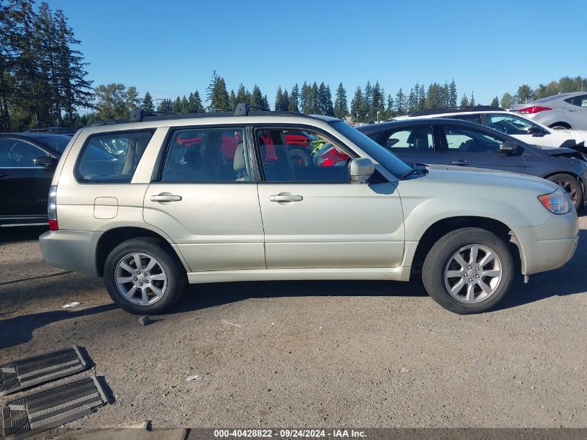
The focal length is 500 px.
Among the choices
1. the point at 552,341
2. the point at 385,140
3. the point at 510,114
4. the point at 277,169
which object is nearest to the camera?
the point at 552,341

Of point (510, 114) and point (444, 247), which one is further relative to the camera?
point (510, 114)

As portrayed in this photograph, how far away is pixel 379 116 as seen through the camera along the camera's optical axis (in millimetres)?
34156

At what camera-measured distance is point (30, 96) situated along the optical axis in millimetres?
37531

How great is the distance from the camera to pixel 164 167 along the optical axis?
465 centimetres

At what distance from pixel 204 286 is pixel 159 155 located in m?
1.68

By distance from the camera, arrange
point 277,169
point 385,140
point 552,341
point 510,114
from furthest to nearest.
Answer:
point 510,114, point 385,140, point 277,169, point 552,341

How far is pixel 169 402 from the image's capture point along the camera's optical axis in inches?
128

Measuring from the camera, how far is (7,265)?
6645 mm

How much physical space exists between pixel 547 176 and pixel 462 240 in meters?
4.50

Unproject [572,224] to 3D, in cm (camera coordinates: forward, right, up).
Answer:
(445, 250, -4)

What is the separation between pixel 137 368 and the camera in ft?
12.2

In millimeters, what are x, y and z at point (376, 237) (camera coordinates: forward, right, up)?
(4383, 730, -153)

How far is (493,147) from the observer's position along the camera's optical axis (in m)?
7.84

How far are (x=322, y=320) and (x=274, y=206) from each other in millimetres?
1099

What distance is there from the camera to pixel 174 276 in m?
4.64

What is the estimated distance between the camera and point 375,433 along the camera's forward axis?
284 cm

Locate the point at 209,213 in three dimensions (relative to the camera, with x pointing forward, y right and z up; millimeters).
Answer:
(4488, -760, 63)

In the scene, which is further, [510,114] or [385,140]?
[510,114]

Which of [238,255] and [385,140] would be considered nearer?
[238,255]

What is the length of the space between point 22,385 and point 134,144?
2.31 metres

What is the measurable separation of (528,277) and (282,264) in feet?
7.85

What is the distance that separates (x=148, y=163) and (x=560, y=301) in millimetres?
4067
